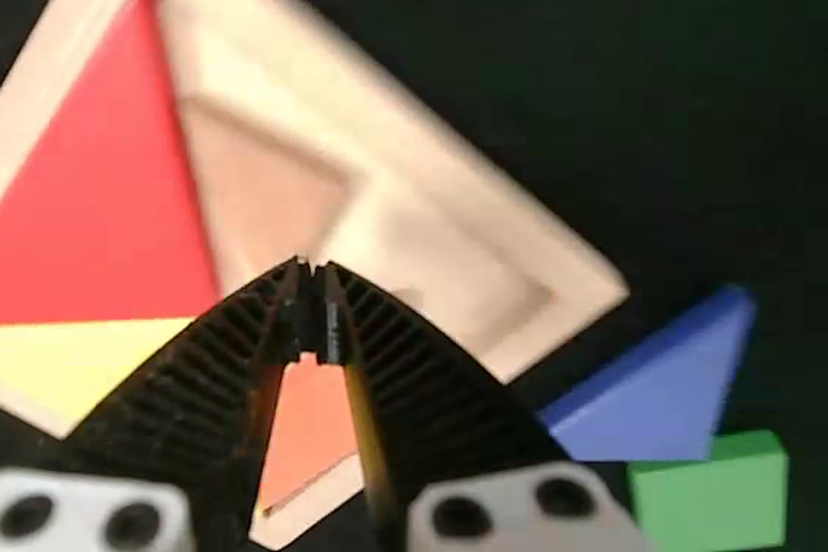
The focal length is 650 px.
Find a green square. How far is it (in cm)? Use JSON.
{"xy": [712, 487], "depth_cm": 16.1}
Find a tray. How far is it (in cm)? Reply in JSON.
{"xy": [480, 218], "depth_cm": 13.2}
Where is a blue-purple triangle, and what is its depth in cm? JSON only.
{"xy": [654, 384], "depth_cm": 14.5}
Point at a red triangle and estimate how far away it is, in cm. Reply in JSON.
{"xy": [87, 204], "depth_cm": 13.4}
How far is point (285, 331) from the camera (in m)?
0.116
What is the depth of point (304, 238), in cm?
14.1
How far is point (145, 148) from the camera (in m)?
0.127
